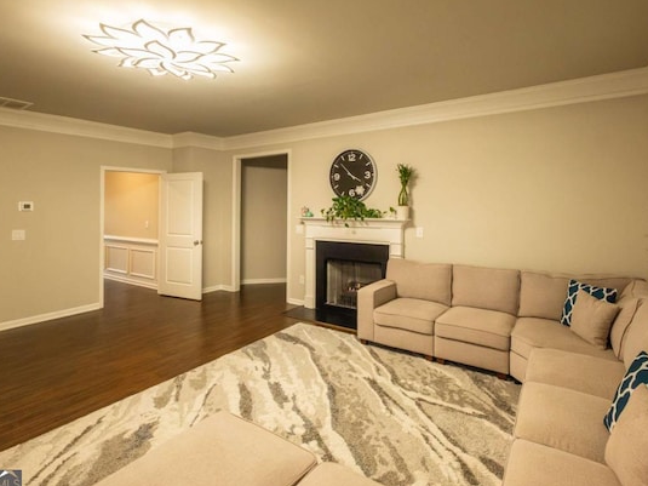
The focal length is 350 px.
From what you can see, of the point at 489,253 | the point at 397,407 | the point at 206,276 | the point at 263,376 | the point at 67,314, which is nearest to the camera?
the point at 397,407

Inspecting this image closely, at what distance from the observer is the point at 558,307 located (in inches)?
120

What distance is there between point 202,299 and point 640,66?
5.89 metres

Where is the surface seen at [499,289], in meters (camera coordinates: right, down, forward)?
(1.72, 0.45, 3.39)

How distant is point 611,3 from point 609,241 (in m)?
2.07

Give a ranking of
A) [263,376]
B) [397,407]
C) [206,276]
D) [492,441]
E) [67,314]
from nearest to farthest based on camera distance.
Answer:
[492,441] < [397,407] < [263,376] < [67,314] < [206,276]

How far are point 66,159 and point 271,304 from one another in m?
3.43

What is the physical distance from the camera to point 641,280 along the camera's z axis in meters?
2.89

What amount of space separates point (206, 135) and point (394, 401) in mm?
4932

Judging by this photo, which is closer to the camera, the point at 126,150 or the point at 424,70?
the point at 424,70

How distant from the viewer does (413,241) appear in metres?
4.28

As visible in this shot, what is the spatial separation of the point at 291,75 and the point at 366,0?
128 cm

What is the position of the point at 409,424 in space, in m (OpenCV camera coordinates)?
(0.57, 1.19, 2.30)

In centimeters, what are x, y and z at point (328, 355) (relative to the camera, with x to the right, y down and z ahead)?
(5, 110, 342)

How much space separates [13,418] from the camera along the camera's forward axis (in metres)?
2.43

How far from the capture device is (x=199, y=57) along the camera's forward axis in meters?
2.71

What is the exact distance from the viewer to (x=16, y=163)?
4334 mm

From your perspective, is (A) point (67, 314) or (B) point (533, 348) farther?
(A) point (67, 314)

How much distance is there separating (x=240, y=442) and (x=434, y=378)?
198 cm

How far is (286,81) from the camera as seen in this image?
11.0 ft

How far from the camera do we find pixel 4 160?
13.9 feet

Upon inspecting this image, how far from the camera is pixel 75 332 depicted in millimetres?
4151

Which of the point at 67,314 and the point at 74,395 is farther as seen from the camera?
the point at 67,314
